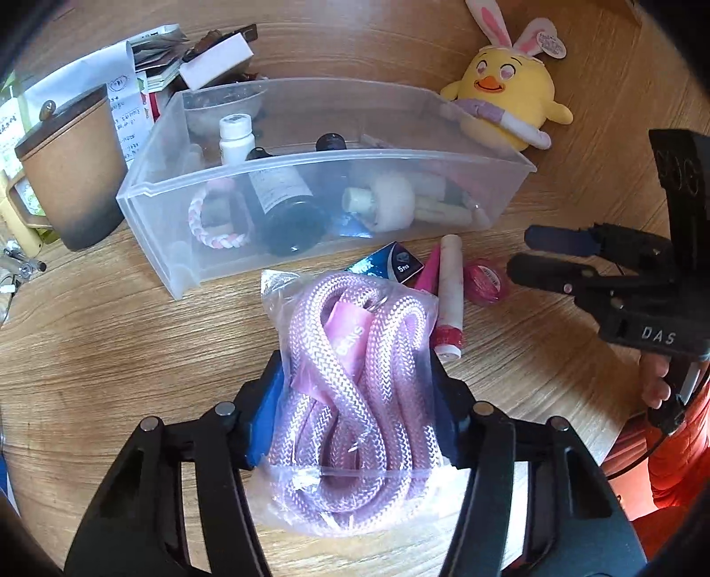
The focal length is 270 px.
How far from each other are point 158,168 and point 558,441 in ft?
0.678

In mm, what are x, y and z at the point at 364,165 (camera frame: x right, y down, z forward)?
(5, -56, 117)

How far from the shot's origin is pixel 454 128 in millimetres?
221

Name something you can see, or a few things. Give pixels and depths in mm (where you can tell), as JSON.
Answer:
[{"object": "brown lidded cup", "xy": [71, 169]}, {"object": "white tube", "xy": [451, 293], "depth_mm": 150}, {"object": "blue packet", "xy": [391, 264], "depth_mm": 168}, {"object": "clear plastic bin", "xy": [311, 156]}]

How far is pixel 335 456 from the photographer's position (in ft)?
0.275

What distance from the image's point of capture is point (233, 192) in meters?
0.102

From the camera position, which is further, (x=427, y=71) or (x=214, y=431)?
(x=427, y=71)

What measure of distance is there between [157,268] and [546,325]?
0.256 meters

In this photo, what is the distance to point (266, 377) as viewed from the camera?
91 mm

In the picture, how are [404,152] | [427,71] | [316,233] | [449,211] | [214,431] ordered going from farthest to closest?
[427,71]
[449,211]
[316,233]
[404,152]
[214,431]

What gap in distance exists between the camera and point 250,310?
0.142 metres

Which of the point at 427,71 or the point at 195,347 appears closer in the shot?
the point at 195,347

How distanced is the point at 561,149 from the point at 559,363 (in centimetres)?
35.4

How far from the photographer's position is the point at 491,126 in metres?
0.280

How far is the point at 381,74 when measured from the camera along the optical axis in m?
0.306

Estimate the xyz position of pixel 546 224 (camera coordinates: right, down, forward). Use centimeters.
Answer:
(22.2, -7.2, 25.3)

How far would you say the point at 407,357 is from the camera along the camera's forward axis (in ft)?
0.334

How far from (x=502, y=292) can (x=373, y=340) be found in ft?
0.376
